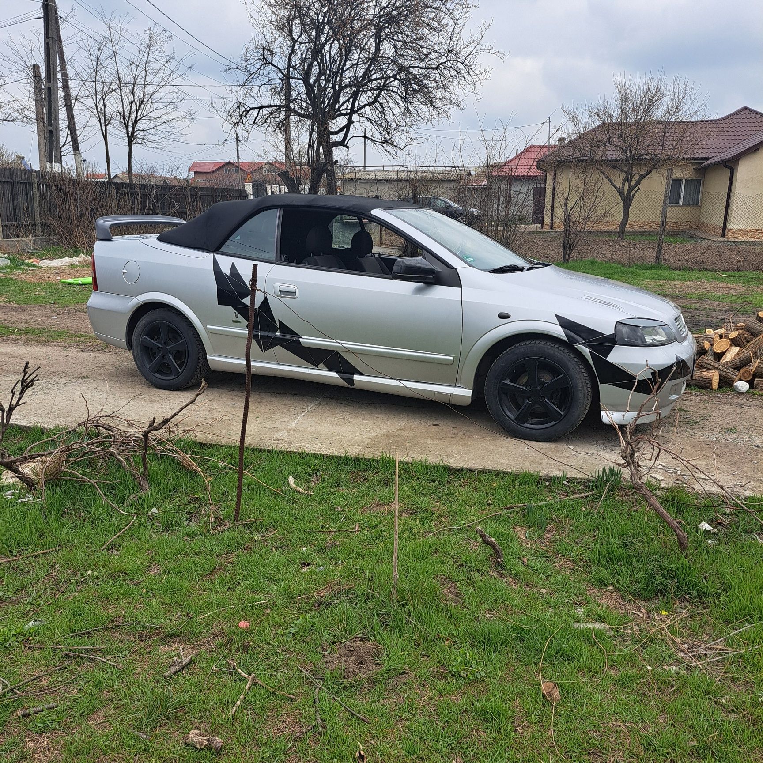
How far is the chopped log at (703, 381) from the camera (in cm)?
615.2
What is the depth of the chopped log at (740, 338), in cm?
681.6
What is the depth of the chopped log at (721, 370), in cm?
621.9
